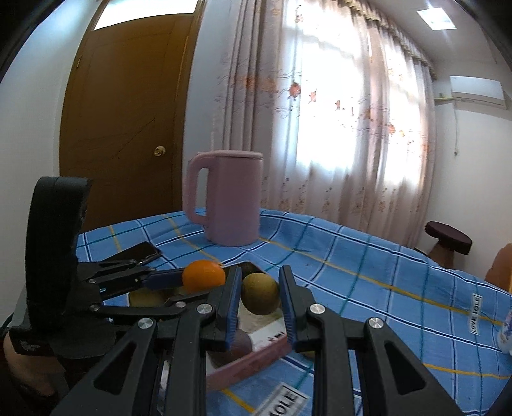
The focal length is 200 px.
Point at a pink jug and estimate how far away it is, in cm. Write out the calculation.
Position in the image: (230, 221)
Opposite edges: (219, 244), (224, 150)
Span in the image = sqrt((224 - 219)^2 + (244 - 150)^2) = 94 px
Actual span ≈ 21.3 cm
Distance from the camera = focal length * actual span / span in the image = 200 * 21.3 / 94 = 45.3 cm
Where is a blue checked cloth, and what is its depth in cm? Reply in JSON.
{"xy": [363, 276], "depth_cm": 34.3}
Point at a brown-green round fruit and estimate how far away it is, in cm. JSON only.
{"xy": [260, 289], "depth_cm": 11.3}
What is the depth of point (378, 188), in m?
1.38
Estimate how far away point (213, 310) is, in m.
0.08
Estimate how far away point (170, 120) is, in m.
0.90
